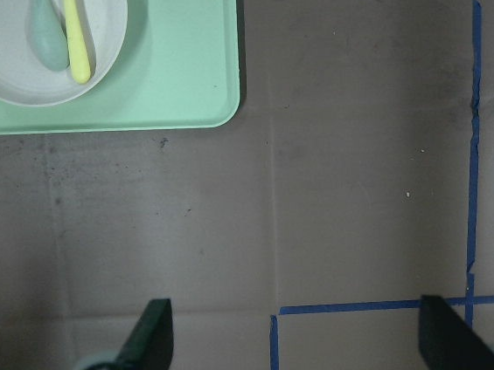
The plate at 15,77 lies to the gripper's left.
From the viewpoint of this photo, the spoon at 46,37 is 43.3 centimetres away.
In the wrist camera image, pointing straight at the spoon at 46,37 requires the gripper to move up.
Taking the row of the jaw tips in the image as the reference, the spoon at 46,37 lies above it.
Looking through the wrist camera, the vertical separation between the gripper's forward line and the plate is 12.3 centimetres up.
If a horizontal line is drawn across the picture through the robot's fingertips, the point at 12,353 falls below it.
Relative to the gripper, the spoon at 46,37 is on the left.
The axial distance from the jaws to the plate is 29.2 centimetres.
